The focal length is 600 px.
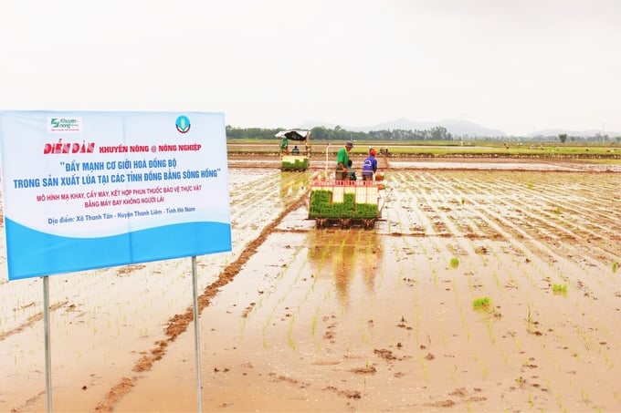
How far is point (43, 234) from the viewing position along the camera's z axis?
12.5ft

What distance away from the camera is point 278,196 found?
21.0m

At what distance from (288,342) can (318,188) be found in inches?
299

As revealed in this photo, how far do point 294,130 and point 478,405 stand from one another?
2514cm

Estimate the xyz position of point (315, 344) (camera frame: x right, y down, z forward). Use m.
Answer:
(0.05, 1.46, 6.38)

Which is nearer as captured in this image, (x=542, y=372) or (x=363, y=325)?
(x=542, y=372)

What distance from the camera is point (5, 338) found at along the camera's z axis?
21.5 feet

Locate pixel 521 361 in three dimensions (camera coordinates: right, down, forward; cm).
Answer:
(207, 153, 592)

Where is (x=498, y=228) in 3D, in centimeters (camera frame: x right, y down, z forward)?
(442, 52, 1417)

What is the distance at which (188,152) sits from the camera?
429 centimetres

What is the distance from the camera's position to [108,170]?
13.1 feet

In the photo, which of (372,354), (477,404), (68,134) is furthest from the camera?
(372,354)

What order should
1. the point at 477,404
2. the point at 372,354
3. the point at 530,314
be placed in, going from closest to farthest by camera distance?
the point at 477,404, the point at 372,354, the point at 530,314

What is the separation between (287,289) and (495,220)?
339 inches

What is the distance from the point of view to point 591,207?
18.5m

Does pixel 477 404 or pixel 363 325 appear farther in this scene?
pixel 363 325

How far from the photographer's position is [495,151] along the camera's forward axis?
6216 cm

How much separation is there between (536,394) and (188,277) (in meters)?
5.71

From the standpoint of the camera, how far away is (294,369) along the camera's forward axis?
5727mm

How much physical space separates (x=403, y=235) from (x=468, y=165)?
28994 millimetres

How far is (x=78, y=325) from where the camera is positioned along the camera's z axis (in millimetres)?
6945

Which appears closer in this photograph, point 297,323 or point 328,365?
point 328,365

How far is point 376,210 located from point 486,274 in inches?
179
